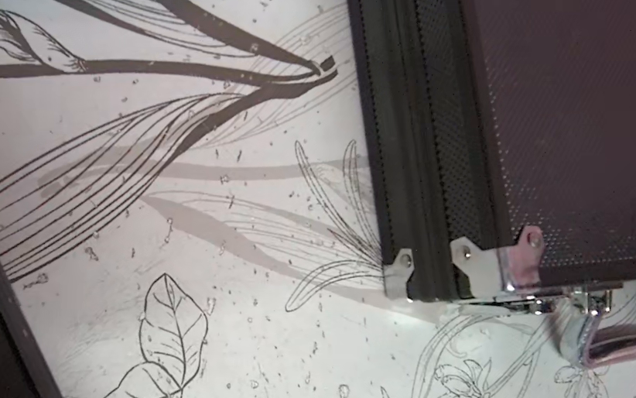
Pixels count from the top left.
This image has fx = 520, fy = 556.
I'm trying to tell which is farther from the camera, the point at (x=164, y=24) or the point at (x=81, y=307).
The point at (x=164, y=24).
For the point at (x=186, y=228) and the point at (x=38, y=280), whose distance to the camera is larger?
The point at (x=186, y=228).
Checking: how far is the point at (x=437, y=172) from my camera right now, in inches?
9.1in.
How far away does the point at (x=495, y=202) sit from the point where this was shot, in inches?
8.5in.
The point at (x=138, y=244): less than 4in from camera?
No.
What distance separates the point at (x=164, y=24) from the point at (x=81, y=307), in inches?
4.7in.
